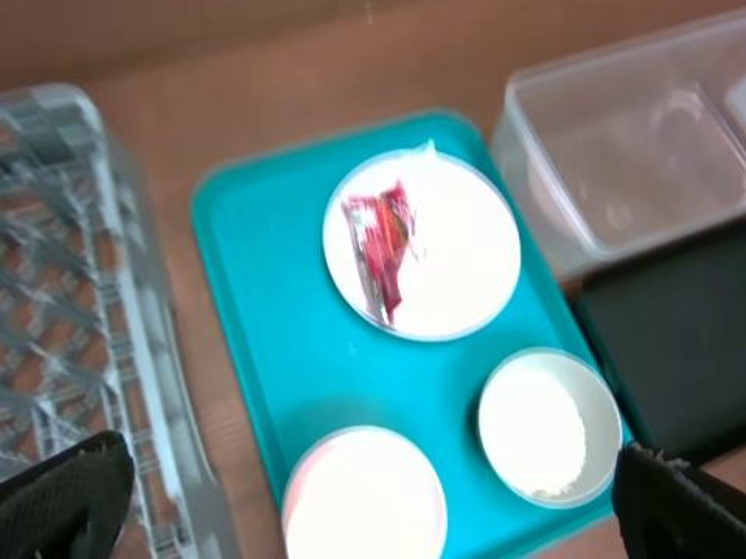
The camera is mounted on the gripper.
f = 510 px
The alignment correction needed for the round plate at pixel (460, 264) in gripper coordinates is 8.1 cm right and 12.6 cm down.
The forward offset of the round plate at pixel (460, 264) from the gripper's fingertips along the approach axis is 36.9 cm.
